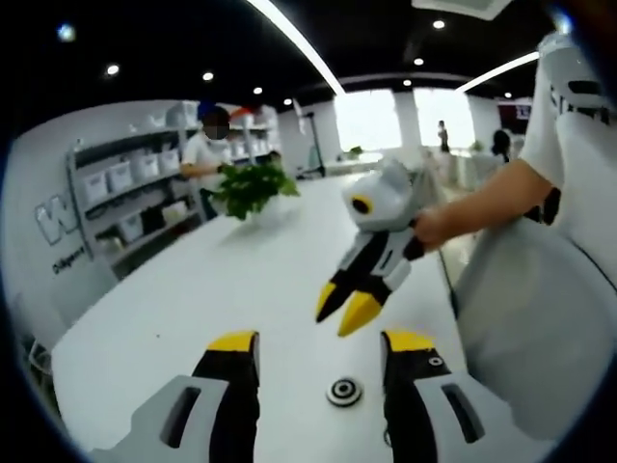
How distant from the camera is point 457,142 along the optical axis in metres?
3.756

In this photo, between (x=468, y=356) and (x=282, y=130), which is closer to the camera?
(x=468, y=356)

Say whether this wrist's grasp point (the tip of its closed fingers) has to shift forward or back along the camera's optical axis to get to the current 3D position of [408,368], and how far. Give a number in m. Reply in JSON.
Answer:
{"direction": "back", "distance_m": 0.050}

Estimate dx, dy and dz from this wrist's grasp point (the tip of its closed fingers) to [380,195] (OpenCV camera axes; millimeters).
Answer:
(64, -102, 86)

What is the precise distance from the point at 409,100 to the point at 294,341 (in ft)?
18.225

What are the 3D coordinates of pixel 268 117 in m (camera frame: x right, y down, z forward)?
(-1.046, -2.709, 3.964)

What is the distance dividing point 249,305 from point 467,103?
19.471 ft

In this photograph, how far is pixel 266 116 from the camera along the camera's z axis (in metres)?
3.872

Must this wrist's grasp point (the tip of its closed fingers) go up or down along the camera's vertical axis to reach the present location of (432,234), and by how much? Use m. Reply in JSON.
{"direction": "up", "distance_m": 0.062}

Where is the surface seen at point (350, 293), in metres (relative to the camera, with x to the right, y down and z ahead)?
(0.042, 0.066, 0.234)

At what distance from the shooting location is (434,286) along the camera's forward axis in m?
0.353

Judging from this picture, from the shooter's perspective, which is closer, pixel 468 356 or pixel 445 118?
pixel 468 356

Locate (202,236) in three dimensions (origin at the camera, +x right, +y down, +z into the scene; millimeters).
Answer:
(-576, -5, 945)

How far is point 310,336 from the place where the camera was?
31.3cm

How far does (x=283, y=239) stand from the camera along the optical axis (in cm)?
71.1

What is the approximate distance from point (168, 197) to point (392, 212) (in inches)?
115.74

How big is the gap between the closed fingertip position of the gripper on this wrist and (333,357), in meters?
0.193

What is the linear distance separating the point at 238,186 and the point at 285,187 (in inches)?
7.44

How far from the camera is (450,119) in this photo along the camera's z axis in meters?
3.600

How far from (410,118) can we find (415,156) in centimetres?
100.3

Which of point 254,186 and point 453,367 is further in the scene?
point 254,186

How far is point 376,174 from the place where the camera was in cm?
20.6

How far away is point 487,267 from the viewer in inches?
10.03

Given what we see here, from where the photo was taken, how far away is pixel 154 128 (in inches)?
57.11

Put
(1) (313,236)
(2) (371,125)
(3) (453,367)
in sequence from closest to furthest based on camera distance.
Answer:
(3) (453,367), (1) (313,236), (2) (371,125)

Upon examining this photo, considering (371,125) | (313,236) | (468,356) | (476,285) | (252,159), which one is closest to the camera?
(468,356)

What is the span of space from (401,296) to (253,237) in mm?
603
